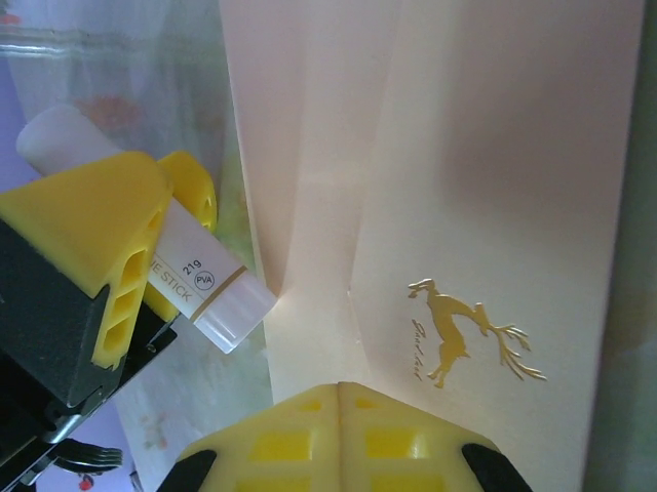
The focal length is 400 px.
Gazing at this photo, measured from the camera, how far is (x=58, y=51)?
30.9 cm

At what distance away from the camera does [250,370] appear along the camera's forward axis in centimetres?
17.5

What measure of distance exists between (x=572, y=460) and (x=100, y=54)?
0.282 metres

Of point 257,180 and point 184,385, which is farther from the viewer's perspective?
point 184,385

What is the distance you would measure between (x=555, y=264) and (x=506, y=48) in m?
0.037

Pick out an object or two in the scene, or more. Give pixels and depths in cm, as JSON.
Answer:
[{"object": "small gold deer", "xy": [446, 324], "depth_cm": 8.6}]

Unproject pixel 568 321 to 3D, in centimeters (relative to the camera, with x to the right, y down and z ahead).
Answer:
(4.1, 1.3, 6.8)

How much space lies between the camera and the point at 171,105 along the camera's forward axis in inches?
6.73

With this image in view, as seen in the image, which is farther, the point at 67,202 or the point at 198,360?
the point at 198,360

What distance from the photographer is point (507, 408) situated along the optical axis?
0.079 meters

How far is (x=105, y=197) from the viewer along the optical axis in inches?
4.13

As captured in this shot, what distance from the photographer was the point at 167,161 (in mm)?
139

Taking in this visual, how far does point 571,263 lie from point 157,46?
176 mm

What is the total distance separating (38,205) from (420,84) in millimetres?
95

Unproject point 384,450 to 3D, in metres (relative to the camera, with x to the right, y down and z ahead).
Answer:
(0.010, 0.037, 0.073)

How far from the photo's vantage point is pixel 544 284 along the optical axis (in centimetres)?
6.9

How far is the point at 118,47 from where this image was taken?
203 millimetres

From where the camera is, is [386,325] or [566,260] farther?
[386,325]
